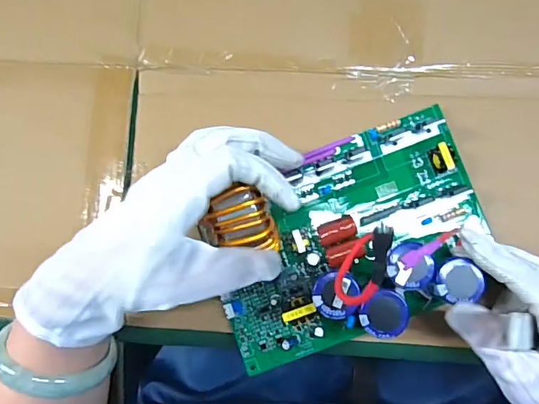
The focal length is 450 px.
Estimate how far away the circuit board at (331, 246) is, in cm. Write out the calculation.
Edges: (222, 302), (480, 204)
Actual size ≈ 18.2 cm
Apparent size = sqrt((480 - 222)^2 + (302 - 204)^2) = 276 px
Depth = focal length * actual size / apparent size = 450 * 18.2 / 276 = 29.7 cm
